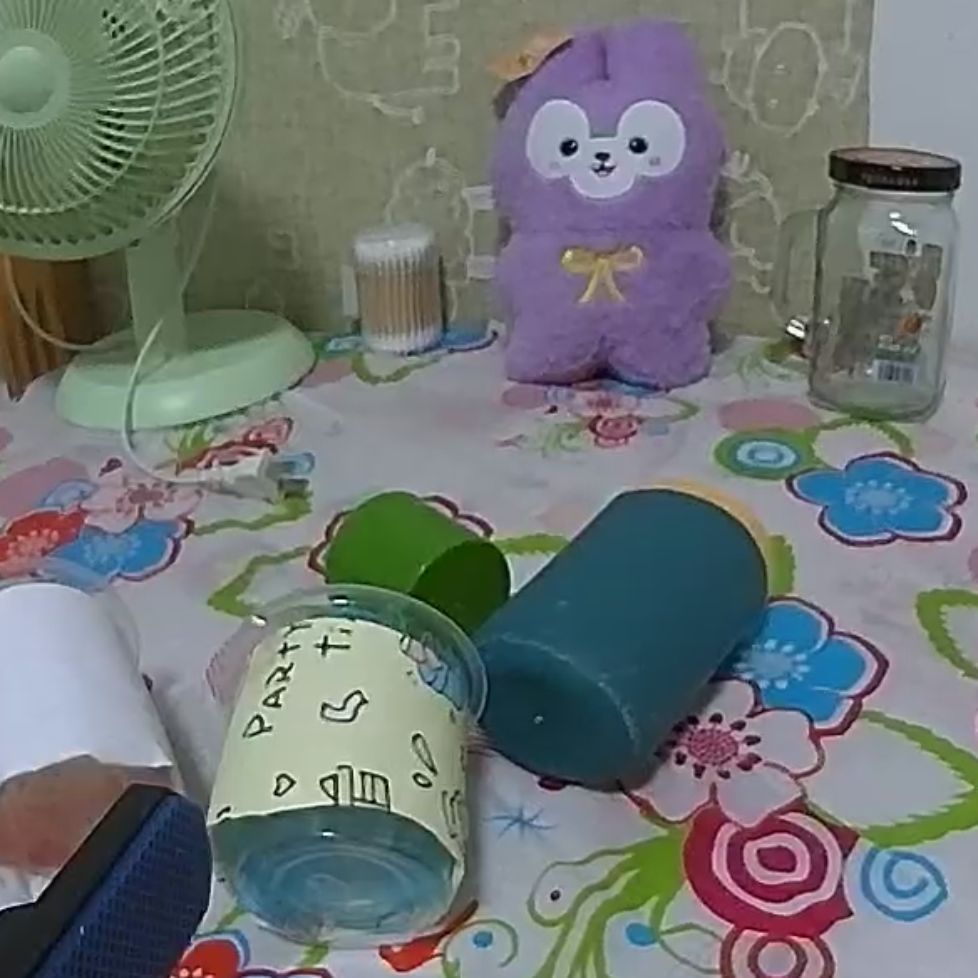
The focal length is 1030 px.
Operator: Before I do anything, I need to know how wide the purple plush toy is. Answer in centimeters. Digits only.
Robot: 12.9
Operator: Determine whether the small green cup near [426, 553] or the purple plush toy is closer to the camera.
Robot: small green cup
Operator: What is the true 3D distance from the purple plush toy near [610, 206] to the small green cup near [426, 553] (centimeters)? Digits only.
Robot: 29.4
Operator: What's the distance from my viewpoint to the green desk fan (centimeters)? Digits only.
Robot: 43.1
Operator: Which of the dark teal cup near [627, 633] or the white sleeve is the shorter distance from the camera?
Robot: white sleeve
